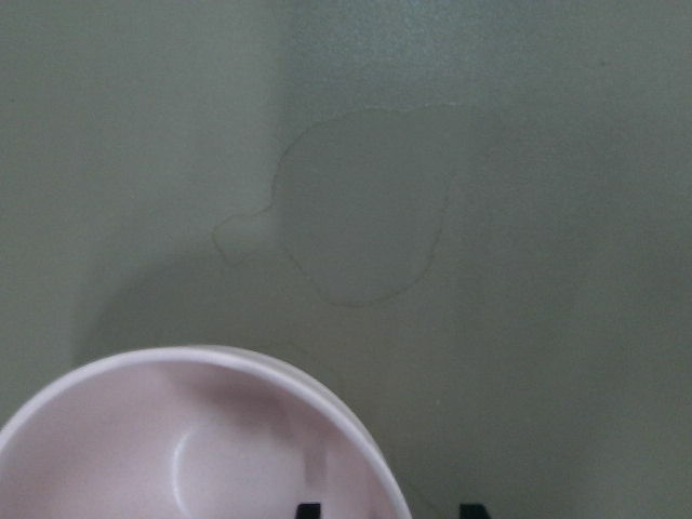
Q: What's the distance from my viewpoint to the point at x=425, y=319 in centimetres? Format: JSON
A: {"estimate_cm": 18}
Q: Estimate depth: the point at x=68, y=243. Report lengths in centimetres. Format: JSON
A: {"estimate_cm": 19}
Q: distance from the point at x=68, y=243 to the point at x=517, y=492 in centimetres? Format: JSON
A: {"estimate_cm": 19}
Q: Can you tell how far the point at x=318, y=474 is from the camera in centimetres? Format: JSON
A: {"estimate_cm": 18}
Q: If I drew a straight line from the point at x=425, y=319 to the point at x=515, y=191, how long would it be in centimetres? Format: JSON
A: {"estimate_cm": 6}
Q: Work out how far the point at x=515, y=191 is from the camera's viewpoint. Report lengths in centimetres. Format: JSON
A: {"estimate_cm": 18}
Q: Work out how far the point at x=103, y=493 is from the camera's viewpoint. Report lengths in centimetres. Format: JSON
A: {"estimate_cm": 17}
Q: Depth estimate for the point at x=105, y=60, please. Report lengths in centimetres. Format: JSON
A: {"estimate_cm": 19}
